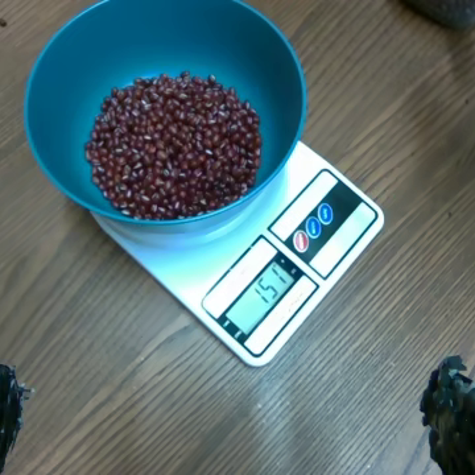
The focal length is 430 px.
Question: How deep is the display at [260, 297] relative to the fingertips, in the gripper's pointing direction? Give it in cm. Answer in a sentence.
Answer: Depth-wise, along the approach, the display at [260, 297] lies in front of the fingers by 18.0 cm.

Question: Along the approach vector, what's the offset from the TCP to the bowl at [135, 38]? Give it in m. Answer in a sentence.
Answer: For the fingertips to be even with the bowl at [135, 38], the arm must advance 0.258 m.

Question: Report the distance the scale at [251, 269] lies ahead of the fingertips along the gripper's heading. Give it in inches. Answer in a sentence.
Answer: In the pointing direction, the distance still to close between the jaws and the scale at [251, 269] is 7.6 in.

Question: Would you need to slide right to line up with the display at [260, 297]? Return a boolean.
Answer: True

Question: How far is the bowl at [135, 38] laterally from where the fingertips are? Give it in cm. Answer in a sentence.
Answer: The horizontal offset in the image from the tool tip to the bowl at [135, 38] is 6.8 cm to the left.

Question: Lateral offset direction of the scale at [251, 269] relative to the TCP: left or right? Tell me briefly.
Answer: Measured against the claw, the scale at [251, 269] lies right.

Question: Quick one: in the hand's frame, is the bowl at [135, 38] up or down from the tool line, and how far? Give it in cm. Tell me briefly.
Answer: Shift 6.6 cm up.

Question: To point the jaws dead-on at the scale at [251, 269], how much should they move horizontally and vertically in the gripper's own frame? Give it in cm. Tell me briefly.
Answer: It's 1.3 cm to the right and 8.1 cm down.

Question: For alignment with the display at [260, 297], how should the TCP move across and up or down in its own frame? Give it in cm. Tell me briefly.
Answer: Shift 2.0 cm to the right and 9.7 cm down.

